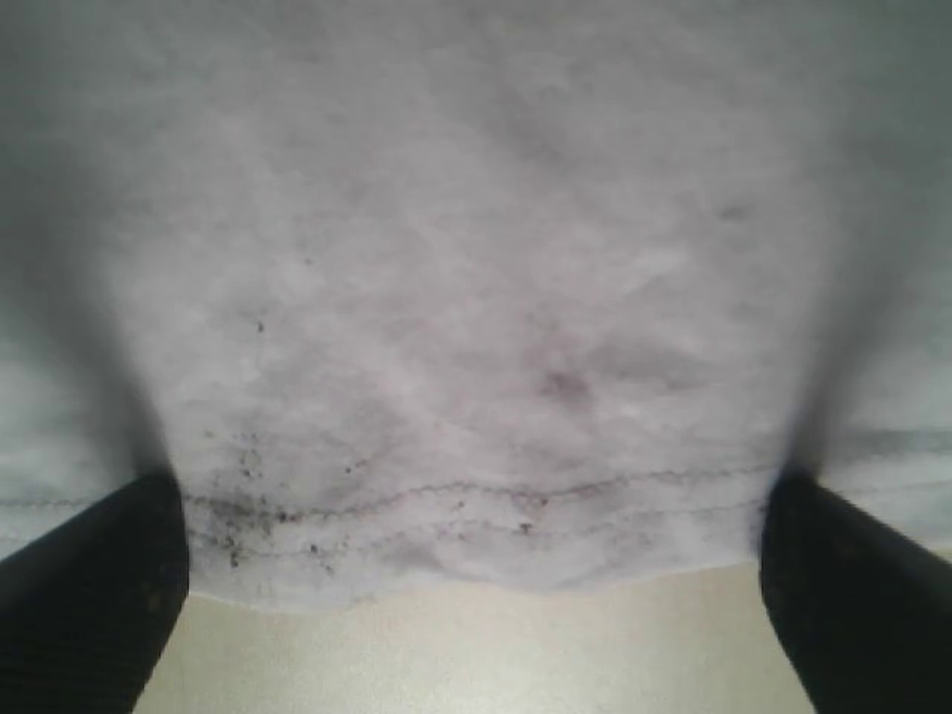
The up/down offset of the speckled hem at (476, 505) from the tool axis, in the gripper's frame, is 0.3 centimeters up.
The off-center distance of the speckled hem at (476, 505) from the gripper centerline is 0.1 centimeters to the left.
